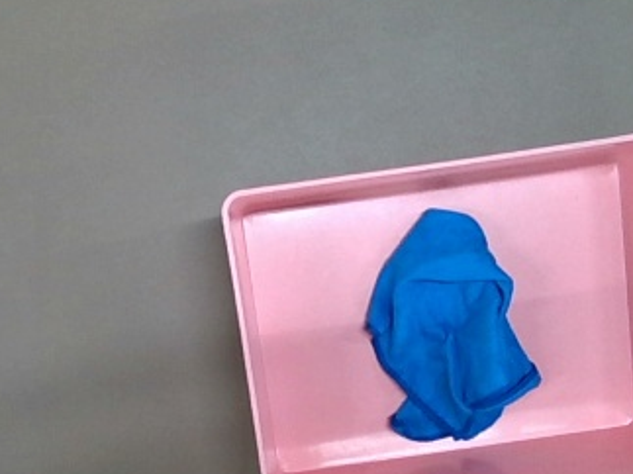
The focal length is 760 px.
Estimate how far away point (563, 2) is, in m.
0.575
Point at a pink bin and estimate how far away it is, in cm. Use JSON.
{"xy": [596, 224], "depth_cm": 60.3}
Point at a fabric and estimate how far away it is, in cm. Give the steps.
Location: (443, 341)
Edges: (414, 227), (476, 435)
Size in the image = √((476 − 414)² + (435 − 227)²) = 217 px
True size ≈ 17.1 cm
Depth = focal length × true size ÷ size in the image = 760 × 17.1 ÷ 217 = 59.9 cm
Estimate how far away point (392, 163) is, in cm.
59.5
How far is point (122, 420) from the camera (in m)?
0.628
